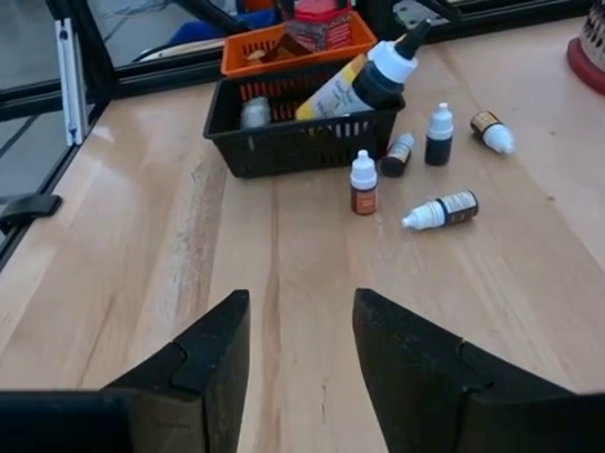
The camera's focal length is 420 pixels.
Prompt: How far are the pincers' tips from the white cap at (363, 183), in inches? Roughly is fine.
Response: 8 inches away.

